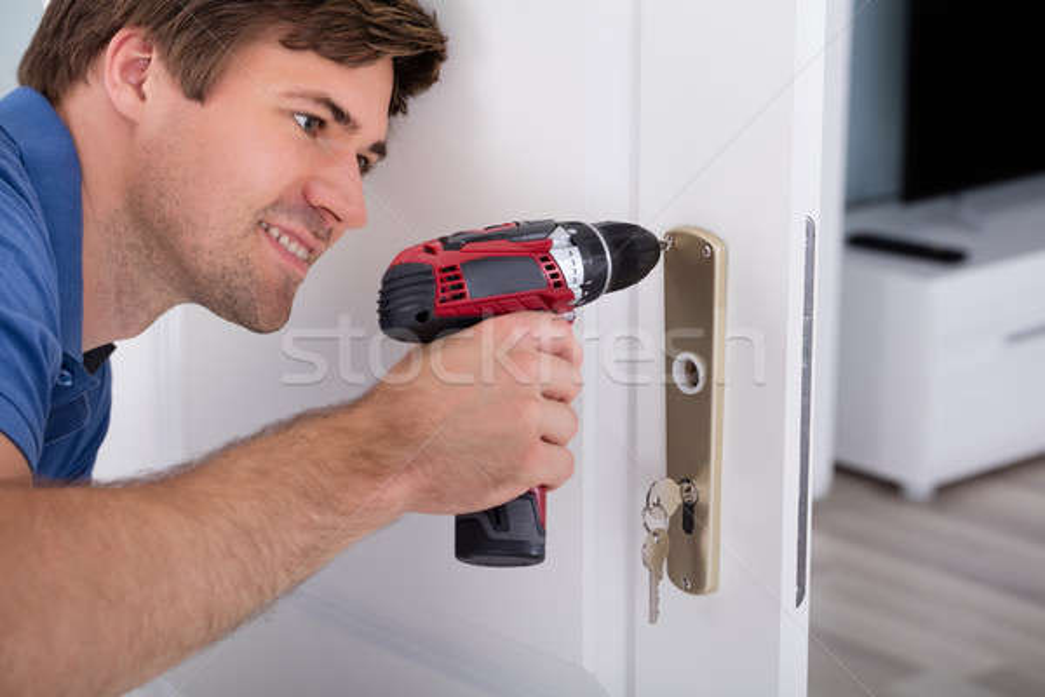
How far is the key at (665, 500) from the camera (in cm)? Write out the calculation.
Opposite edges: (667, 477), (667, 518)
Physical size ≈ 2.9 cm
Apparent size = 518 - 477 = 41 px
Focal length ≈ 1170 px
Depth = focal length * physical size / apparent size = 1170 * 2.9 / 41 = 82.8 cm
